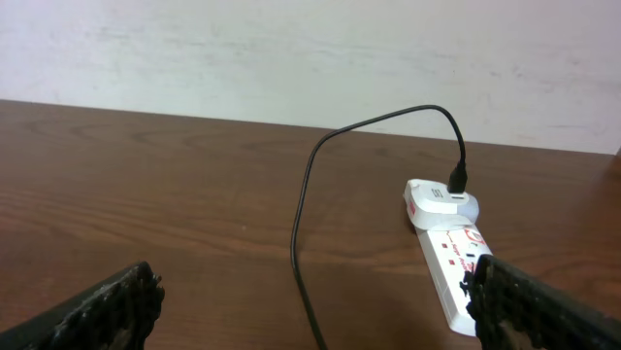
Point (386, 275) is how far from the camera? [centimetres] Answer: 30.5 cm
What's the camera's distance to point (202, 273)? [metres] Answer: 0.295 m
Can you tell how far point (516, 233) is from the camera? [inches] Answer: 14.6 in
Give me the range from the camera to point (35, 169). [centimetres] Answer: 42.9 cm
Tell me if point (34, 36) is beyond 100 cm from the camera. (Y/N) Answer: N
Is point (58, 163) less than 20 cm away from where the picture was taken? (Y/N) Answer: N
